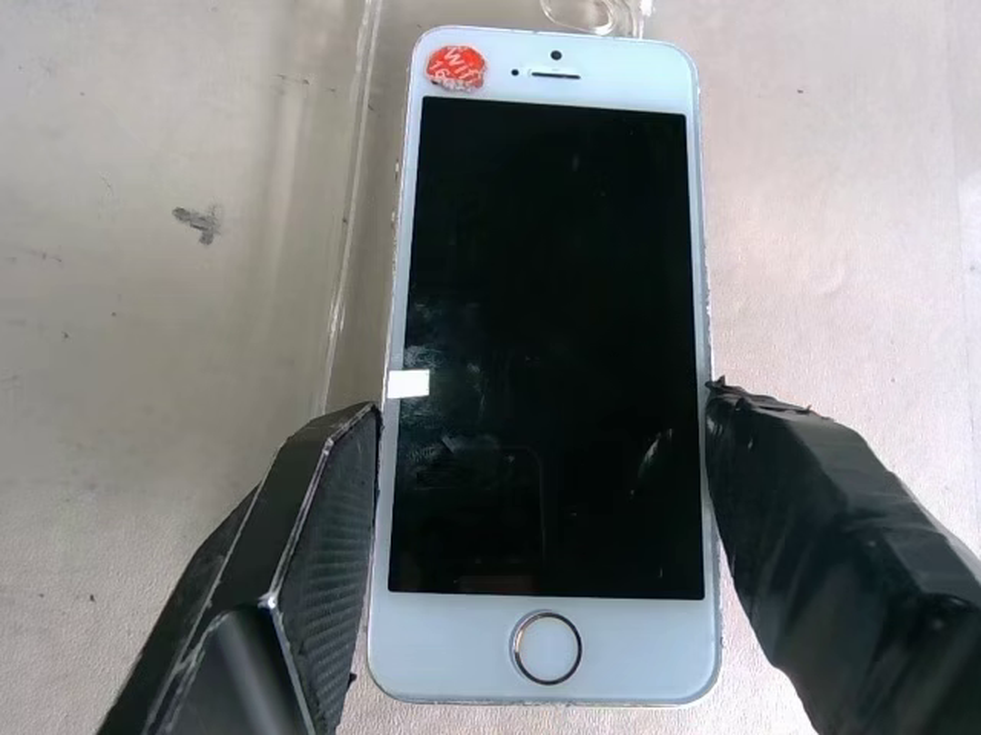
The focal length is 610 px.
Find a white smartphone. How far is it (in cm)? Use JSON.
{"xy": [543, 573], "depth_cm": 9.2}
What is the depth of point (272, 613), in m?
0.058
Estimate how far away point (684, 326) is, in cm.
10.5
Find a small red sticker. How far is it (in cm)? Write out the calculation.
Position in the image: (454, 68)
Edges: (426, 68), (485, 68)
Apparent size = 485 - 426 = 59 px
Real size ≈ 1.1 cm
Depth = focal length * real size / apparent size = 610 * 1.1 / 59 = 11.4 cm
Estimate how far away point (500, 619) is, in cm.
9.1
